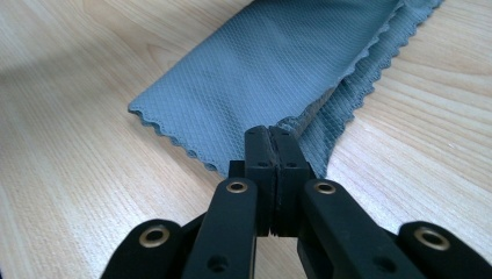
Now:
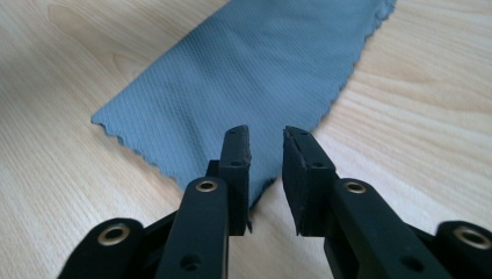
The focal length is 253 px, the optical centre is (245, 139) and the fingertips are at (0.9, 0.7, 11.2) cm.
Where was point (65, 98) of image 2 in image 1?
[100, 87]
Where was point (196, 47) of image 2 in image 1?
[234, 36]
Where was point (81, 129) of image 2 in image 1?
[117, 118]
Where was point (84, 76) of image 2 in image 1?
[118, 65]
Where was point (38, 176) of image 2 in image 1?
[76, 164]
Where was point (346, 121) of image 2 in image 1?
[399, 115]
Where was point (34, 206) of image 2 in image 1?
[72, 194]
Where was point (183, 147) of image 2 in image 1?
[222, 137]
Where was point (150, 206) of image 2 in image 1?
[189, 199]
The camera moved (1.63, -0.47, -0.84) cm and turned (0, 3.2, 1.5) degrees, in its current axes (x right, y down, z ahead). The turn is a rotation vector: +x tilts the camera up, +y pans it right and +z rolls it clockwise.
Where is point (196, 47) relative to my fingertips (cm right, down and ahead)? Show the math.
In image 1: (234, 36)
Lens distortion: small
Without the rotation = (234, 36) rotated by (0, -3.2, -1.5) degrees = (217, 36)
Parallax in x = 217 - 196 = 21 px
Pixels from centre = 217 - 245 = -28 px
Depth = (focal length × move right - pixels from centre × move ahead) / parallax = (253 × 1.63 - (-28) × (-0.84)) / 21 = (412.39 - 23.52) / 21 = 388.87 / 21 = 18.5 cm
Right of the camera = (x - centre x) × depth / focal length = (196 - 245) × 18.5 / 253 = -3.6 cm
Down from the camera = (y - centre y) × depth / focal length = (47 - 139) × 18.5 / 253 = -6.7 cm
Offset = (right, down, depth) - fingertips = (-3.6, -6.7, 18.5) - (0.9, 0.7, 11.2) = (-4.5, -7.4, 7.3) cm
Between the fingers? no
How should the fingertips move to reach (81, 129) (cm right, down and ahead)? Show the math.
In image 1: (117, 118)
Lens distortion: small
Without the rotation = (117, 118) rotated by (0, -3.2, -1.5) degrees = (98, 121)
Parallax in x = 98 - 81 = 17 px
Pixels from centre = 98 - 245 = -147 px
Depth = (focal length × move right - pixels from centre × move ahead) / parallax = (253 × 1.63 - (-147) × (-0.84)) / 17 = (412.39 - 123.48) / 17 = 288.91 / 17 = 17.0 cm
Right of the camera = (x - centre x) × depth / focal length = (81 - 245) × 17.0 / 253 = -11.0 cm
Down from the camera = (y - centre y) × depth / focal length = (129 - 139) × 17.0 / 253 = -0.7 cm
Offset = (right, down, depth) - fingertips = (-11.0, -0.7, 17.0) - (0.9, 0.7, 11.2) = (-11.9, -1.4, 5.8) cm
Between the fingers? no
